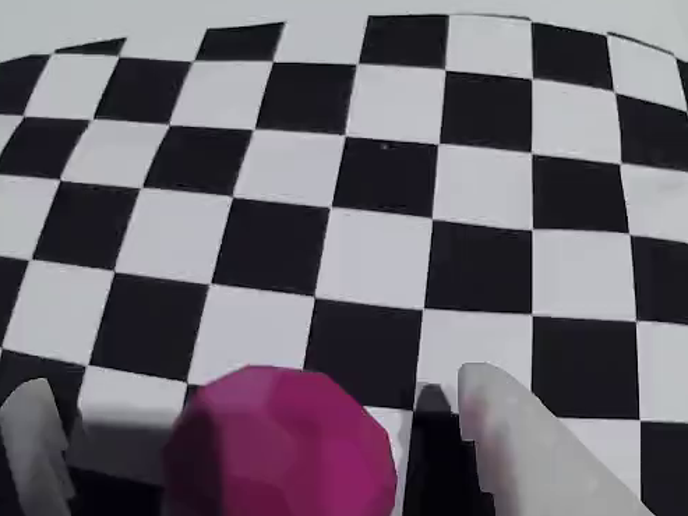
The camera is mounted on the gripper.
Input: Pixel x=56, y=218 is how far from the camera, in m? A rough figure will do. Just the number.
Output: 0.15
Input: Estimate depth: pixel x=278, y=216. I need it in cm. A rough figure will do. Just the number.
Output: 15
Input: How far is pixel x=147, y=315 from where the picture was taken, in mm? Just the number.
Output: 140
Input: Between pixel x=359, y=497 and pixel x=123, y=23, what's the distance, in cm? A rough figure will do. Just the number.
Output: 14
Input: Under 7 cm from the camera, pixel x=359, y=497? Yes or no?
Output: no
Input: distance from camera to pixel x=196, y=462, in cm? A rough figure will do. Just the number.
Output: 10
